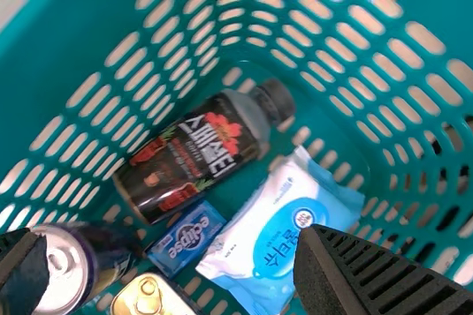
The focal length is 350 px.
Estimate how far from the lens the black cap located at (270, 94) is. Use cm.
28.5
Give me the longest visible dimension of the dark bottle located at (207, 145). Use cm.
16.0
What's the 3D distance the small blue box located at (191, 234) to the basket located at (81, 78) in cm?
17.1
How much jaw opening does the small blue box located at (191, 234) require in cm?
3.8
